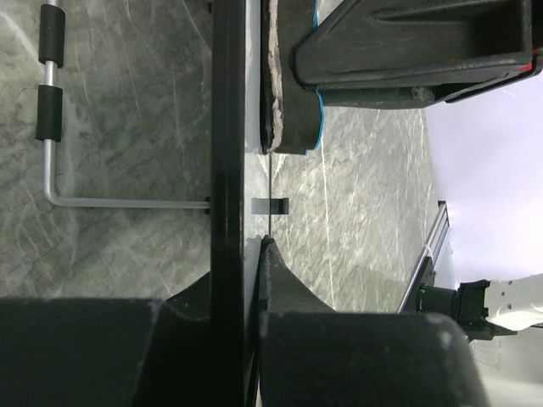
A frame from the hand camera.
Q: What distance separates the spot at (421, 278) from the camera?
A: 62.9 cm
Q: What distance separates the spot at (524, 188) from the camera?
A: 68.4 cm
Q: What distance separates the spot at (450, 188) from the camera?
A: 76.9 cm
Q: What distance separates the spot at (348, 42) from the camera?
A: 11.6 cm
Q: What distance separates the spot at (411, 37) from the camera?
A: 11.9 cm
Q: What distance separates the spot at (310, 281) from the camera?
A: 34.9 cm
